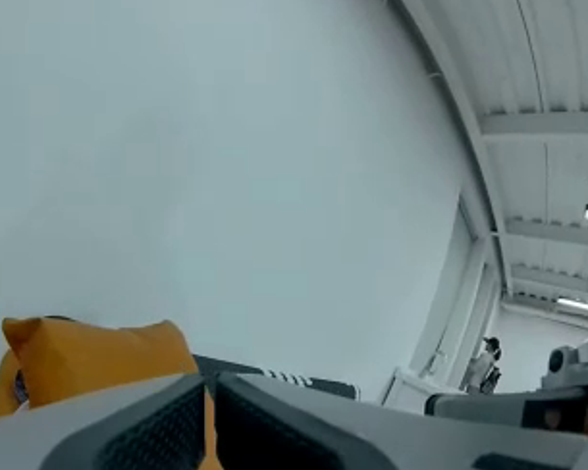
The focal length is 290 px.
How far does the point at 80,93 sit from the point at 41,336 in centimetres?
57.2

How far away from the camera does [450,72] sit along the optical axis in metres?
1.813

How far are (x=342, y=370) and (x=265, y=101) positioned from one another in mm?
1281

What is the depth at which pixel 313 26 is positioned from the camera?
108.0 centimetres

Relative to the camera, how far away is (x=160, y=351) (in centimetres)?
48.7

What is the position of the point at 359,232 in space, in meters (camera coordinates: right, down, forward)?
(0.304, -0.013, 1.382)

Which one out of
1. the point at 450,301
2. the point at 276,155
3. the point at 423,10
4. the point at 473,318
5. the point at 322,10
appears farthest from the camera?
the point at 473,318

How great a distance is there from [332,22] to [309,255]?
1030 millimetres

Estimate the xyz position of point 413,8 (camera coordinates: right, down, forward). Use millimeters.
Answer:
(762, -1281, 1463)

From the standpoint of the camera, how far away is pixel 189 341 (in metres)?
0.805

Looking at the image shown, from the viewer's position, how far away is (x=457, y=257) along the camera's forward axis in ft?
10.664

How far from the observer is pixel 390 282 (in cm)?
166.1

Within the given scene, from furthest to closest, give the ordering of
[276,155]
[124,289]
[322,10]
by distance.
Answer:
1. [322,10]
2. [276,155]
3. [124,289]

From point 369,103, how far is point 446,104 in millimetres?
1240

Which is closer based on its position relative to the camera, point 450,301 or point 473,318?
point 450,301

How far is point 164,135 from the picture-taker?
2.291 ft

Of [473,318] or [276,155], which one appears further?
[473,318]

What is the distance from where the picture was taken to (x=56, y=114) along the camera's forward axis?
1.626ft

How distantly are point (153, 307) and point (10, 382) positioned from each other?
41.1 cm

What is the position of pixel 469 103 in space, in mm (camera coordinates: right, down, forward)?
(1328, -942, 2006)

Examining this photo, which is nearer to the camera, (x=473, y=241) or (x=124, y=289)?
(x=124, y=289)

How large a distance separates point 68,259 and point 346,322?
1.199 metres

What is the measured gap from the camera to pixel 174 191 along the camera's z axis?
0.734 metres
